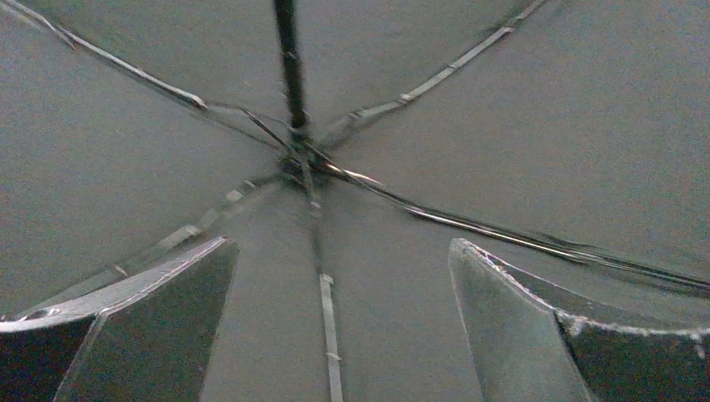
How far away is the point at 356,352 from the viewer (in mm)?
276

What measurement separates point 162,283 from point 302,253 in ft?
0.705

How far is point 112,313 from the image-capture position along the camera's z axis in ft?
0.250

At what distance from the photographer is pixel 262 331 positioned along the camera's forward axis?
0.932ft

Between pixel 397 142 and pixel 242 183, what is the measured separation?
149 millimetres

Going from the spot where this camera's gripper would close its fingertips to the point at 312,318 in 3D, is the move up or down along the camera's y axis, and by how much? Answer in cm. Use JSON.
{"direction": "down", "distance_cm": 7.3}

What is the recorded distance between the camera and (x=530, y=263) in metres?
0.292

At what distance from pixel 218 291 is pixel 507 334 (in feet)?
0.321

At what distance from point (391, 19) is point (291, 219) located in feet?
0.765

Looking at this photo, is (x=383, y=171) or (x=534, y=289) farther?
(x=383, y=171)

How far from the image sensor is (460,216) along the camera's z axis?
31.3 cm

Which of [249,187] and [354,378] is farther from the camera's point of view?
[249,187]

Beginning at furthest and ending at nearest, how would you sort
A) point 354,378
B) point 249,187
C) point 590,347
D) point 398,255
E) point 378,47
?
point 378,47 → point 249,187 → point 398,255 → point 354,378 → point 590,347

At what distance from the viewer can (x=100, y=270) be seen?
0.307 m

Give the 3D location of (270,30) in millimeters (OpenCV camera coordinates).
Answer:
(-85, -182, 375)

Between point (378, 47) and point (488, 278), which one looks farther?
point (378, 47)

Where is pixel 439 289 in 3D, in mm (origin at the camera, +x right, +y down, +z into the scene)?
(69, 67, 290)

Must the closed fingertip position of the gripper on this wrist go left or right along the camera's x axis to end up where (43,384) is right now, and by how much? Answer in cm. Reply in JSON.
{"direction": "left", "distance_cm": 4.7}

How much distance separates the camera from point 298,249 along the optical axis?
12.26 inches

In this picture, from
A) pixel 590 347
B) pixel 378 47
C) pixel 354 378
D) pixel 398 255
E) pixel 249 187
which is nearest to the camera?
pixel 590 347

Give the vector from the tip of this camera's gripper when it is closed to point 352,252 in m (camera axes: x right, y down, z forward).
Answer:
(0.004, 0.023, 0.158)

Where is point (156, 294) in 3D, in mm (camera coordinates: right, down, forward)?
(-50, 23, 92)

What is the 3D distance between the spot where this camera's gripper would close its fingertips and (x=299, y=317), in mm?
161

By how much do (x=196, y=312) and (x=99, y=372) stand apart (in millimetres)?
42

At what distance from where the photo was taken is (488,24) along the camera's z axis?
0.373 m

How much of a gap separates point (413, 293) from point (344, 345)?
0.221ft

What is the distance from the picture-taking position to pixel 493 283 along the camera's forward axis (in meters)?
0.104
